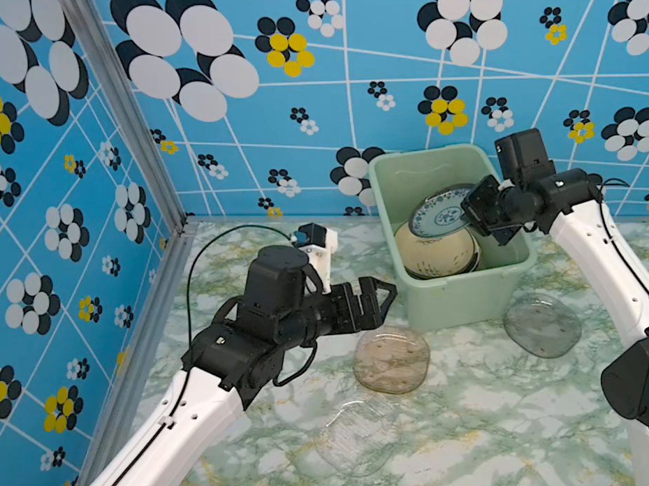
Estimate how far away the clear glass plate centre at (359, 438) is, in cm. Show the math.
Actual span ≈ 12.4 cm
Endpoints: (333, 464), (385, 412)
Span in pixels = √((385 − 333)² + (464 − 412)²) = 74 px
Focal length ≈ 510 px
Depth = focal length × actual span / span in pixels = 510 × 12.4 / 74 = 85.5 cm
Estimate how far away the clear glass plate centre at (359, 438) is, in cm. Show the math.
Actual span ≈ 12.4 cm
Endpoints: (334, 413), (384, 463)
Span in pixels = √((384 − 334)² + (463 − 413)²) = 71 px
Depth = focal length × actual span / span in pixels = 510 × 12.4 / 71 = 89.1 cm
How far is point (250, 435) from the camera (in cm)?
90.1
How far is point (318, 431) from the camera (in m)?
0.90
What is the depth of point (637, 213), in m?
1.25
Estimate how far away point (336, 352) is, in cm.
100.4
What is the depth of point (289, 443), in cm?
89.4
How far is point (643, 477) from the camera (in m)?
0.64
